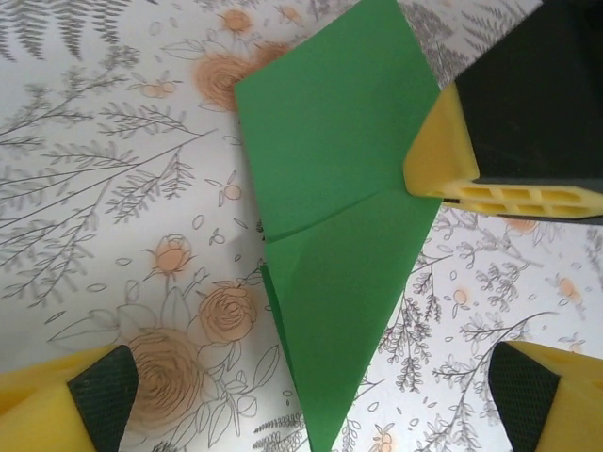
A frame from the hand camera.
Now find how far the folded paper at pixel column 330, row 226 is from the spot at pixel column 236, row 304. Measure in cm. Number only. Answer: 6.0
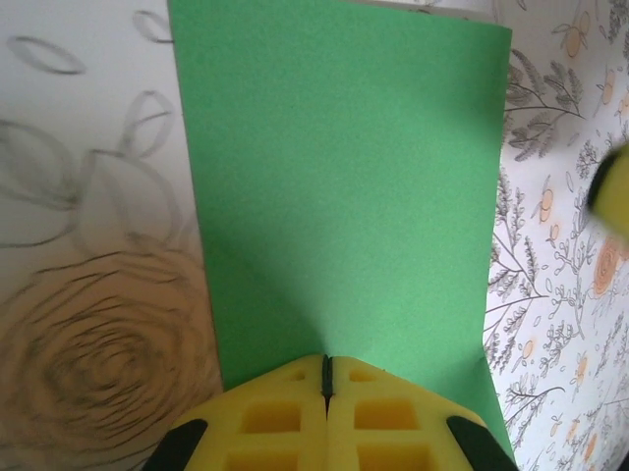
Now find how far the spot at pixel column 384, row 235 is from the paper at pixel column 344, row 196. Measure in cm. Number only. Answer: 1.8
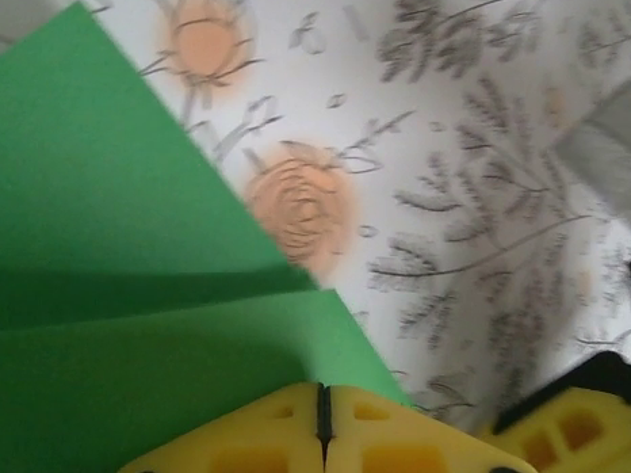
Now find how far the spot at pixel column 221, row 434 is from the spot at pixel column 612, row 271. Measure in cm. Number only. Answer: 19.7
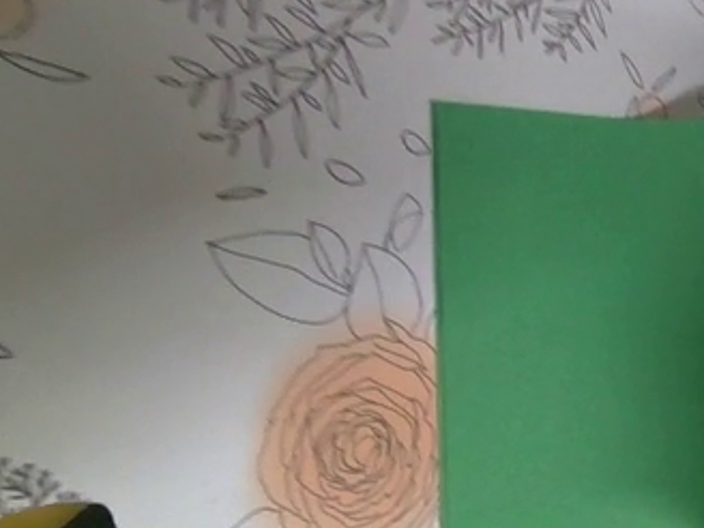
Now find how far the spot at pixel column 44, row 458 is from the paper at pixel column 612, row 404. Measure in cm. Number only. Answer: 10.9
